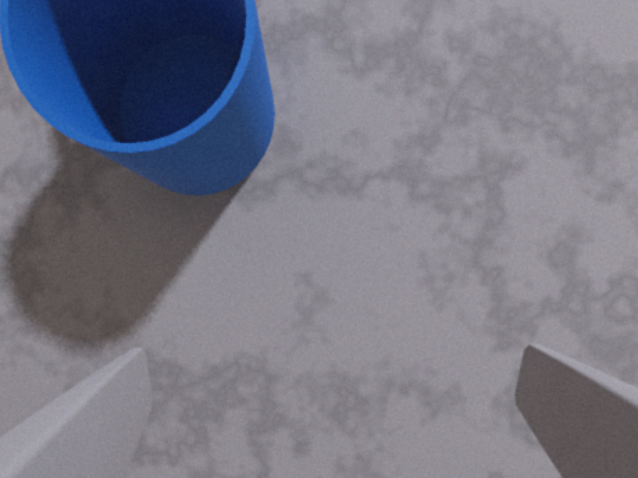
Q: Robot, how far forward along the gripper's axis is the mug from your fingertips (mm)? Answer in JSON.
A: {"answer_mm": 156}
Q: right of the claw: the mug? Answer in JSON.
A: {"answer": false}
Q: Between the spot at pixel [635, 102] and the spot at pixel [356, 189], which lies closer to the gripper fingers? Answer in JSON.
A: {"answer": "spot at pixel [356, 189]"}
